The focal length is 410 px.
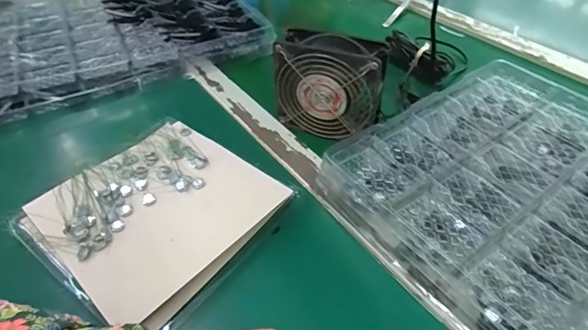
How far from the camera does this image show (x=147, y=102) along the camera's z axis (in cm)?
57.8

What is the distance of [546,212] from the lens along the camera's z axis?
369 millimetres

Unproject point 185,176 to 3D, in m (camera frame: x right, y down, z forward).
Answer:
(-0.112, 0.012, 0.412)

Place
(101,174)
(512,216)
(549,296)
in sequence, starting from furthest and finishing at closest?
(101,174), (512,216), (549,296)

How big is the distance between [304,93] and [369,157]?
0.119 meters

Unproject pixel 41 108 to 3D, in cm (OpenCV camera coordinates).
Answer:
(-33.3, -7.5, 51.9)

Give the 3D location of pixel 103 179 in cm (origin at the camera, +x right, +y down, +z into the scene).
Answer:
(-19.5, 1.5, 40.7)

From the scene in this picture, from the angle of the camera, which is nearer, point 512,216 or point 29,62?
point 512,216

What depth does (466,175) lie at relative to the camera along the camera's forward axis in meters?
0.398

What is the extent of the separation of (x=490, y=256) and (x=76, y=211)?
0.369 meters

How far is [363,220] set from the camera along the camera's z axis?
396 mm

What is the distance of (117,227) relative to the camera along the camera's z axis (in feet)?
1.226

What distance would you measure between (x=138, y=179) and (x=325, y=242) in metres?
0.198

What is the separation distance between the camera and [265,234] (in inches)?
15.13

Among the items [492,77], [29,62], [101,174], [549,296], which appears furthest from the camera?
[29,62]

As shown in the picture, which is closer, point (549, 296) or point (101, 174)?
point (549, 296)

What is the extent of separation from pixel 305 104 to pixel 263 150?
7.3 centimetres

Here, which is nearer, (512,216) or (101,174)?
(512,216)

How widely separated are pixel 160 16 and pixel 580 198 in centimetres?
61.4

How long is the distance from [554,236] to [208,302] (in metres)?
0.292

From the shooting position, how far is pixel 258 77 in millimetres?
659

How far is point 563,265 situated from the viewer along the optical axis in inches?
13.14

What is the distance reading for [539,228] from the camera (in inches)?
14.07
